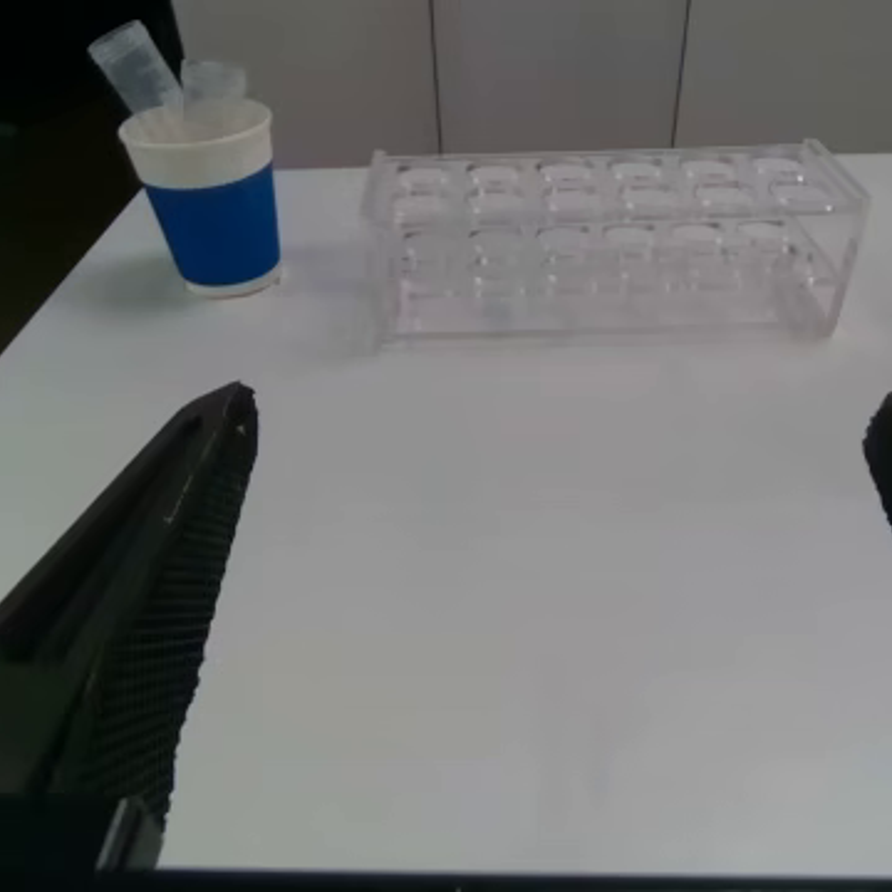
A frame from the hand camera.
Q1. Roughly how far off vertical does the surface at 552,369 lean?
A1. about 90°

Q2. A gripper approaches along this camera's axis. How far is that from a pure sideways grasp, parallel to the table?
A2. about 41°

